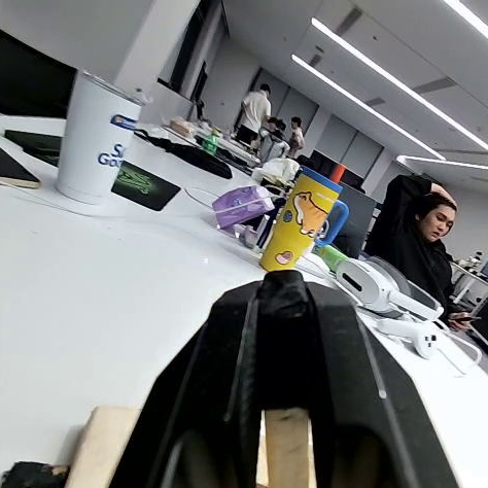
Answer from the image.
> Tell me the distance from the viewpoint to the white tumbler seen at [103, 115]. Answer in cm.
42.3 cm.
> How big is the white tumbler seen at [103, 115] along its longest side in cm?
16.7 cm.
